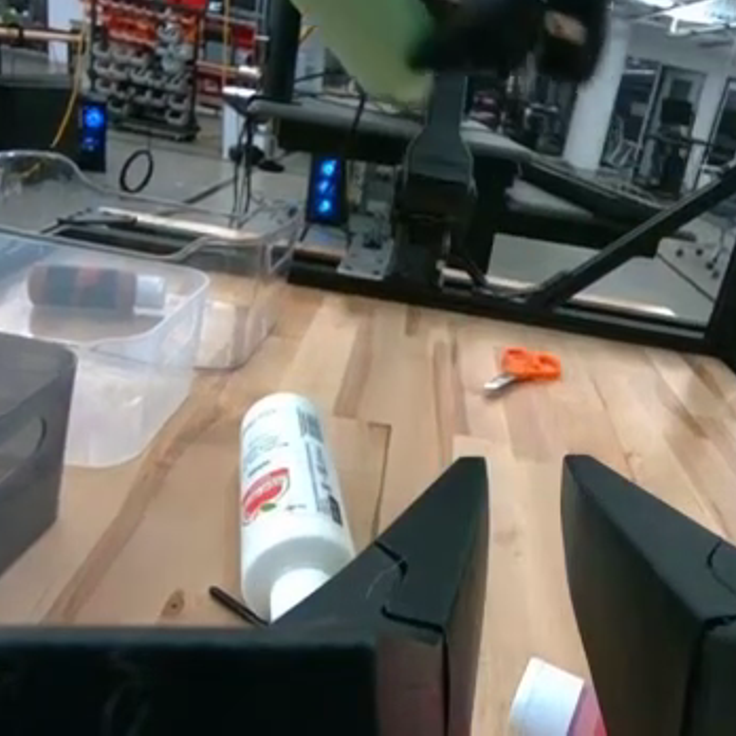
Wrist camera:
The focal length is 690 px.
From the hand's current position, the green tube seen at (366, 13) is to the left.
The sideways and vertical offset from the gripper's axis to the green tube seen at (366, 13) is 6 cm to the left and 10 cm up.
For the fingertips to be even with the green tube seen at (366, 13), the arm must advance 28 cm.
